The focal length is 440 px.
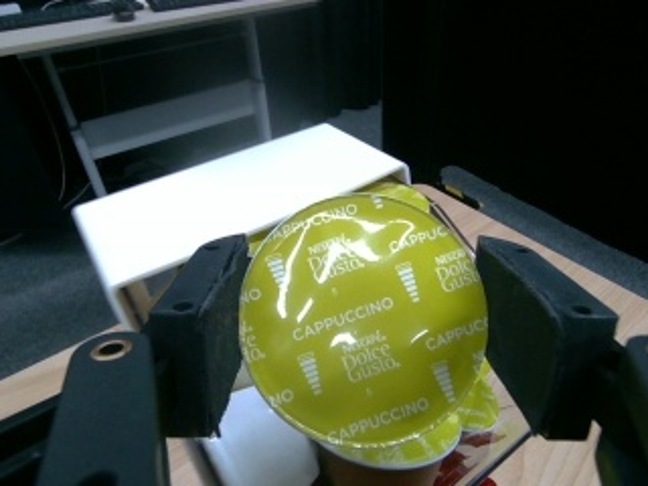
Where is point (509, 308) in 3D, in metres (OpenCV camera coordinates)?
(0.035, 0.013, 0.084)

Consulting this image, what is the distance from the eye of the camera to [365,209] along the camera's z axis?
9.2 cm

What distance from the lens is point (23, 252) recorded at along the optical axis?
5.311ft

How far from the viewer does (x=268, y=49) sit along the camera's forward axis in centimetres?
209.1

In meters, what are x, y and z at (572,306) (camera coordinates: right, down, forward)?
(0.040, 0.010, 0.071)

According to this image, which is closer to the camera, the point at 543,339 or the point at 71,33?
the point at 543,339

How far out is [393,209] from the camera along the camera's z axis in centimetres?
9.3

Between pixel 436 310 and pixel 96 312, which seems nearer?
pixel 436 310

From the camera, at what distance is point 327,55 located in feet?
7.547

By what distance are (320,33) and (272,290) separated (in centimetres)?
236.4

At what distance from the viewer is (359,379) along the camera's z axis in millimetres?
80

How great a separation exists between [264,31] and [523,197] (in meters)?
1.372

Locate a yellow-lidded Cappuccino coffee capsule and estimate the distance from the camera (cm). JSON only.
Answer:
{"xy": [359, 320], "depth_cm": 8.2}

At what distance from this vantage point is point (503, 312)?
87 mm

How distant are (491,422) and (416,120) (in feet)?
5.386

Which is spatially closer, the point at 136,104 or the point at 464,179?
the point at 136,104

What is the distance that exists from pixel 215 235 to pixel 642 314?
18.61 inches

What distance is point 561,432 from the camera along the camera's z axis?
0.243 ft
